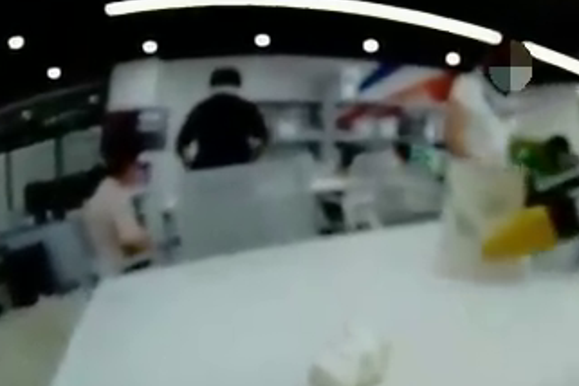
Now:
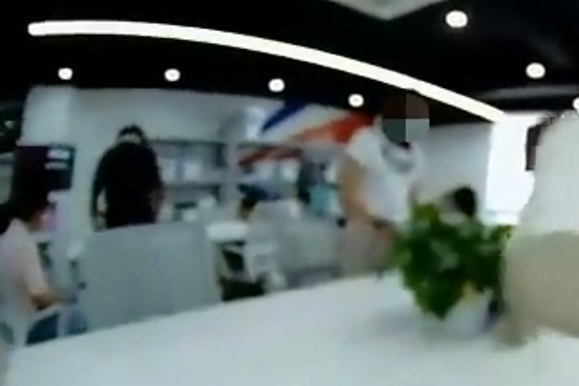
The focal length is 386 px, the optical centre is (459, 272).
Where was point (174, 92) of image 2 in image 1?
[265, 57]
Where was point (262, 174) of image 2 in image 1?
[361, 131]
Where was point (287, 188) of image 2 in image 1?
[387, 144]
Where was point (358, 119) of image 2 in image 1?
[455, 78]
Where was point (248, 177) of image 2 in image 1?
[346, 135]
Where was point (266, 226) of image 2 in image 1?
[365, 179]
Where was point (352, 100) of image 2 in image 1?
[449, 58]
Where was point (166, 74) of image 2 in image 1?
[256, 40]
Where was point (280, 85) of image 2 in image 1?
[374, 45]
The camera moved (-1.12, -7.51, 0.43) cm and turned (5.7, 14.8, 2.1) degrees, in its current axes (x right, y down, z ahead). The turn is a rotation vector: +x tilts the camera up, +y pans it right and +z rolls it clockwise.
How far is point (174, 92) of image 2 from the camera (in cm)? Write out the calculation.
Match in image 1: (265, 57)
Lens distortion: too large to triangulate
Depth by eye ~ 351.6 cm
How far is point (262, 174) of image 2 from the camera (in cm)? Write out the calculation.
Match in image 1: (361, 131)
Lens distortion: too large to triangulate
Depth by eye ~ 479.8 cm
